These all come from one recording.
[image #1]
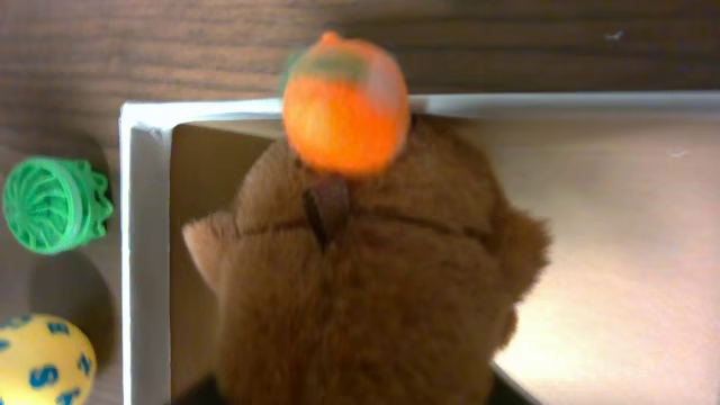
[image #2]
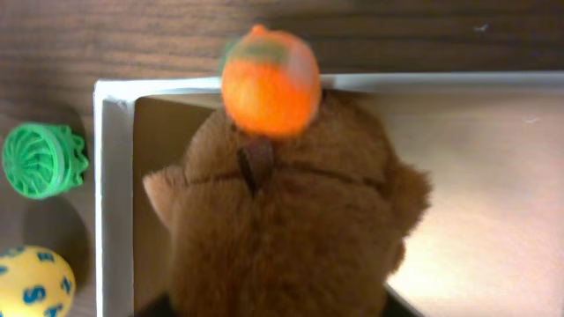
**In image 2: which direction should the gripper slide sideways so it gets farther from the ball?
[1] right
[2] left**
1

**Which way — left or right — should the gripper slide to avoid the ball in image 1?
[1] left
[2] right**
2

